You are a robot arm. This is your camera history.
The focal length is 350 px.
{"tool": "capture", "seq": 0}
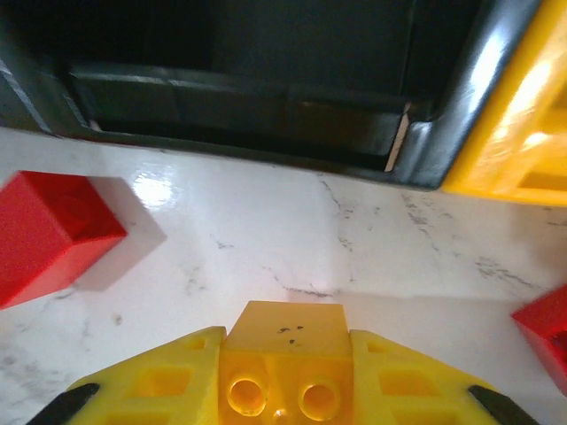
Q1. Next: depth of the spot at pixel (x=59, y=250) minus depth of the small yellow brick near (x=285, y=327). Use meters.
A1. The spot at pixel (x=59, y=250) is farther by 0.023 meters.

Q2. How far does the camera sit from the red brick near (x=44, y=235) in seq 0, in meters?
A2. 0.113 meters or so.

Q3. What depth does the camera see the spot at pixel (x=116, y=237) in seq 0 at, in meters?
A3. I'd say 0.136 meters.

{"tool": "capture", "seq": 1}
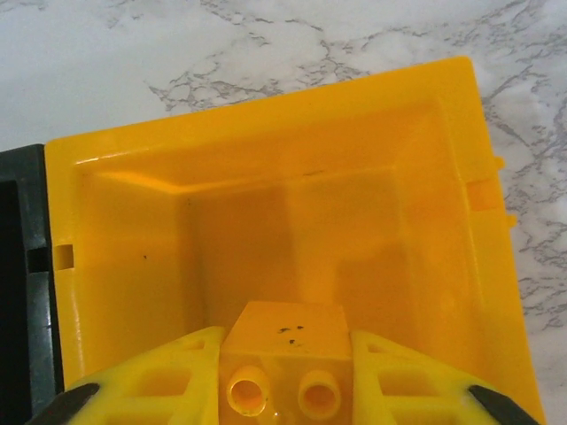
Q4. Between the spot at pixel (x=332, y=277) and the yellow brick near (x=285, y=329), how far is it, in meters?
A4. Just about 0.071 meters.

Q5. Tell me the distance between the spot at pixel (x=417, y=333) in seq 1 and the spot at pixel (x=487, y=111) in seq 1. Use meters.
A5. About 0.104 meters, straight-line.

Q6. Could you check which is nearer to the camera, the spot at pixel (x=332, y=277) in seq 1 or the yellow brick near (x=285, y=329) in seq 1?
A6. The yellow brick near (x=285, y=329) in seq 1.

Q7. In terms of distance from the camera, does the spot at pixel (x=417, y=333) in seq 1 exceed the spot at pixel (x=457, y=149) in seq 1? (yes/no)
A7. Yes

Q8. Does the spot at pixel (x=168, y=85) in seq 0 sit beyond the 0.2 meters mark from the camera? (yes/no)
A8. No

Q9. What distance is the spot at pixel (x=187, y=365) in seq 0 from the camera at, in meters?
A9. Somewhere near 0.071 meters.

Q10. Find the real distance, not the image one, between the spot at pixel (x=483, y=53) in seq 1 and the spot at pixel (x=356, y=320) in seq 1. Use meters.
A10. The distance is about 0.134 meters.

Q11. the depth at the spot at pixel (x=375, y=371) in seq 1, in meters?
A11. Maybe 0.069 meters.

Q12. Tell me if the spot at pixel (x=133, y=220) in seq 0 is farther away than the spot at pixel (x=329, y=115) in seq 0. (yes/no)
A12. Yes

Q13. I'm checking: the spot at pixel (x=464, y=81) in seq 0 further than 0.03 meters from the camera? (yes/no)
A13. Yes

